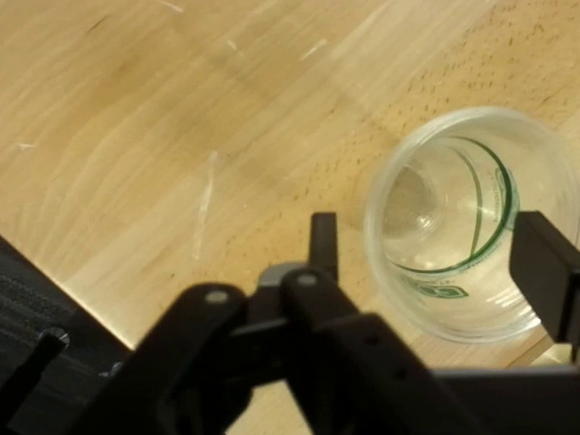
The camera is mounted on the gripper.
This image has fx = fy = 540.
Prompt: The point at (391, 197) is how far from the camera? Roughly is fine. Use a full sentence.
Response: Along the camera's viewing axis, the point at (391, 197) is 307 mm out.

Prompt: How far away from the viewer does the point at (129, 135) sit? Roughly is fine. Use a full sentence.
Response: Seen from the camera, the point at (129, 135) lies at a depth of 298 mm.

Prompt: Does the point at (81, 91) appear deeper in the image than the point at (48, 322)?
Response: No

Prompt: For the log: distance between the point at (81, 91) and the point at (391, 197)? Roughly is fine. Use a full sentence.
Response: The distance from the point at (81, 91) to the point at (391, 197) is 175 mm.

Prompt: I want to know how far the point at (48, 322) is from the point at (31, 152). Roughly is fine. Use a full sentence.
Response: The straight-line distance between the point at (48, 322) and the point at (31, 152) is 901 mm.

